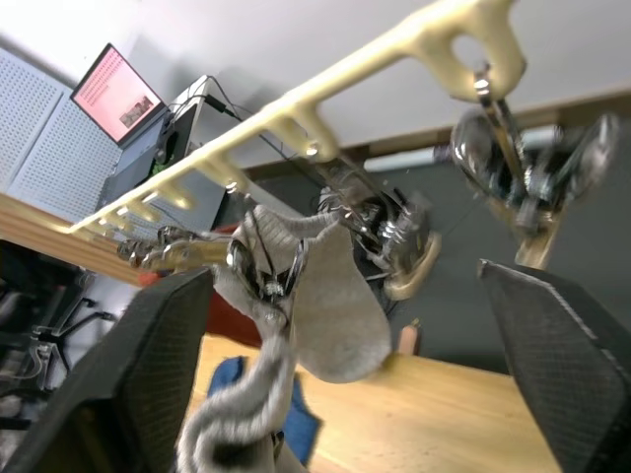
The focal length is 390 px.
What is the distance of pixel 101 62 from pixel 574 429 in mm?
1424

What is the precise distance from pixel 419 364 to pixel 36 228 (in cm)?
44.4

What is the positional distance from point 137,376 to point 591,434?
0.08m

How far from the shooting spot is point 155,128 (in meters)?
1.22

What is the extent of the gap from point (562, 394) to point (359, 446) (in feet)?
0.95

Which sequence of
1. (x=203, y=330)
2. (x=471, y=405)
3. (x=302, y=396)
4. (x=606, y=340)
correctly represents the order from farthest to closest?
(x=302, y=396) > (x=471, y=405) > (x=203, y=330) > (x=606, y=340)

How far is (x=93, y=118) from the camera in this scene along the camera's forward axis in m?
1.33

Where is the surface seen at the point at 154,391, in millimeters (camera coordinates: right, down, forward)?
(-28, 28, 67)

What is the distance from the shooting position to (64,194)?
1.55 m

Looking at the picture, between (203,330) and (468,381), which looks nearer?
(203,330)

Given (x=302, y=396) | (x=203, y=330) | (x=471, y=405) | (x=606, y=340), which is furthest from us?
(x=302, y=396)

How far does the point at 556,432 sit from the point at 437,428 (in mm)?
245

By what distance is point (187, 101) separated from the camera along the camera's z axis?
1.11m

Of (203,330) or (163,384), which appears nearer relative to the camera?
(163,384)

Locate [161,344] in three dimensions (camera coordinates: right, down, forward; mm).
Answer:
(-28, 20, 71)

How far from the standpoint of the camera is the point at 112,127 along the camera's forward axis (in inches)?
52.49

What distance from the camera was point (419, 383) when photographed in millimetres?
313

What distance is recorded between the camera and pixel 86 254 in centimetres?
48.1

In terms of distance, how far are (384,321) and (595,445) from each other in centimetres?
27.0

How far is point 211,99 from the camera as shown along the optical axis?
1.08 meters

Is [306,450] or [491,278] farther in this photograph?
[306,450]

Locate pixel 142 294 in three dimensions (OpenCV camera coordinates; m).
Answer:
(-0.036, 0.013, 0.081)

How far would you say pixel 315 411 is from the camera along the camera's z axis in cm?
36.3
